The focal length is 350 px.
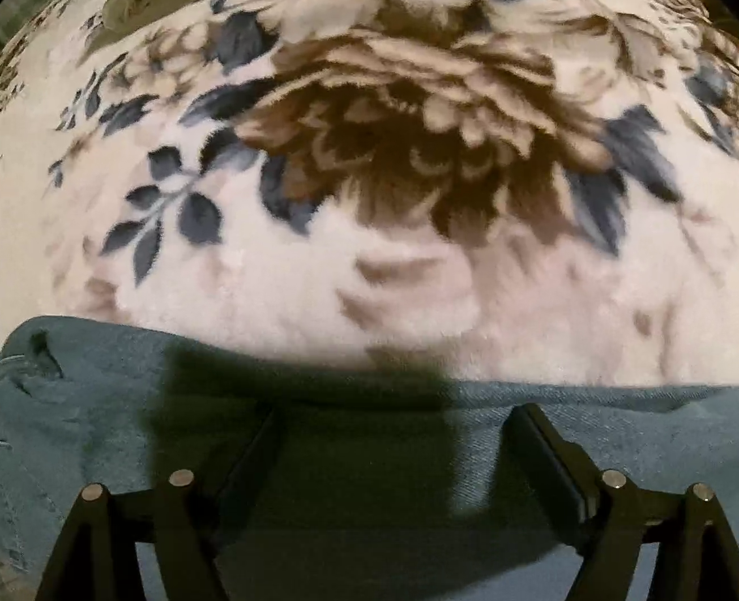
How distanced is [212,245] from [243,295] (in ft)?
0.097

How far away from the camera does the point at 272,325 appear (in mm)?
134

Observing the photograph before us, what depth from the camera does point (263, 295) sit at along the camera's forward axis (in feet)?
0.450

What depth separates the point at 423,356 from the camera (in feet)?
0.422

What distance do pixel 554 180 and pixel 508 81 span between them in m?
0.066

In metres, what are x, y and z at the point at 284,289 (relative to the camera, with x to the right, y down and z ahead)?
(-0.034, -0.005, 0.137)

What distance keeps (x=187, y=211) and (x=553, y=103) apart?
19.3 centimetres

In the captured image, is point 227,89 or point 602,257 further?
point 227,89

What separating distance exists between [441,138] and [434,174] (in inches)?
0.80

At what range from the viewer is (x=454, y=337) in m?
0.129

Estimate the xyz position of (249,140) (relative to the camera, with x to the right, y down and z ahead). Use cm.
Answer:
(-6.1, -7.9, 15.5)

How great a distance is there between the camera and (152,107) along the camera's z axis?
0.172 m

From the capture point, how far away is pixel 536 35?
15.4 centimetres

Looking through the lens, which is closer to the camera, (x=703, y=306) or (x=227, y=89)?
(x=703, y=306)

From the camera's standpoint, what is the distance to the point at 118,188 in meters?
0.158

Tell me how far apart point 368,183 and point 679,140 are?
0.656 ft

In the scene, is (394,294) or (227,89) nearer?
(394,294)

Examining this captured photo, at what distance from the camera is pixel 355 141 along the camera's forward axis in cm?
14.8

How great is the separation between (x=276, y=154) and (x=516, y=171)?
0.360 ft

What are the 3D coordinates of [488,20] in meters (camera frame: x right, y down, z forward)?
(0.067, -0.173, 0.155)

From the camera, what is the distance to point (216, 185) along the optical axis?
151 mm
